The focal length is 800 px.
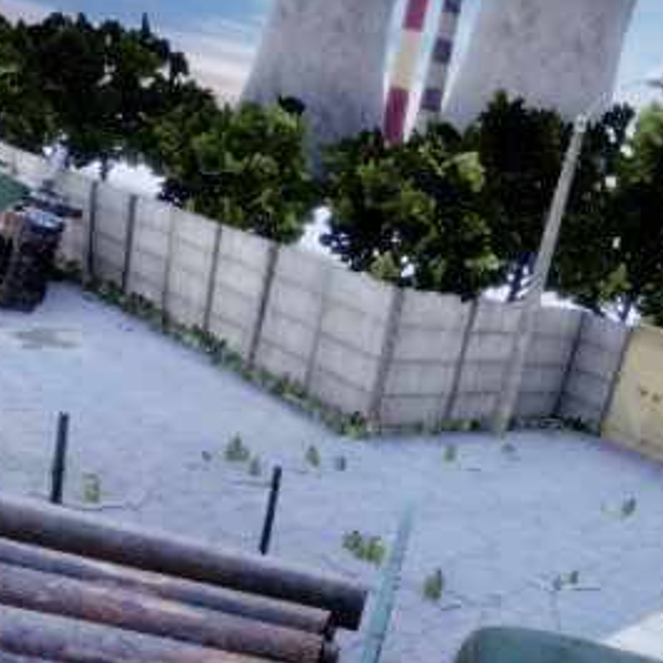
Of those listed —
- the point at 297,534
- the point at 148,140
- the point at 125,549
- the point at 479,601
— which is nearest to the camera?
the point at 125,549

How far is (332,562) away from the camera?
42.9 feet

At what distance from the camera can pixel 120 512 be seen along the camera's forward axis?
1368 cm

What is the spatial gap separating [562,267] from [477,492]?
10081mm

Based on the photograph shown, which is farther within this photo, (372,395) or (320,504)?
(372,395)

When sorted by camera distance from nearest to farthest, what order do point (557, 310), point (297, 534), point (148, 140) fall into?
point (297, 534) → point (557, 310) → point (148, 140)

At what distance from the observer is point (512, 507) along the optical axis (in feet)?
56.6

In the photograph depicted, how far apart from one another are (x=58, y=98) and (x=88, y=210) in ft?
27.1

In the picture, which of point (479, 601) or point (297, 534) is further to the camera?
point (297, 534)

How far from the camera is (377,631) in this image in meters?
3.18

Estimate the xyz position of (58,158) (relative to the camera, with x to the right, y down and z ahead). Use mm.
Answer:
(-10381, -6383, 34706)

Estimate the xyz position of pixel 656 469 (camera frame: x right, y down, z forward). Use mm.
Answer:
(9866, 4225, 22612)

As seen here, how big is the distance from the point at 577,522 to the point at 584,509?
40.1 inches

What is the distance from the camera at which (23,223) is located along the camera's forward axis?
2497 centimetres

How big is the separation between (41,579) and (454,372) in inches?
739

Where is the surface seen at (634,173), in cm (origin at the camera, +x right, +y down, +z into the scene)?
(998, -498, 2587)

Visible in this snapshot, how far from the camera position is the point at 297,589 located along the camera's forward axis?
5.01 metres

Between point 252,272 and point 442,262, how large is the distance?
6.09 meters

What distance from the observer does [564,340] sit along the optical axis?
25538 millimetres

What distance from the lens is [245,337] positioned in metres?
25.4

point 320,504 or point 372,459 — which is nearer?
point 320,504

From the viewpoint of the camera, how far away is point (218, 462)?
1672 cm

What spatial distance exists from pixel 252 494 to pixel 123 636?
37.5ft
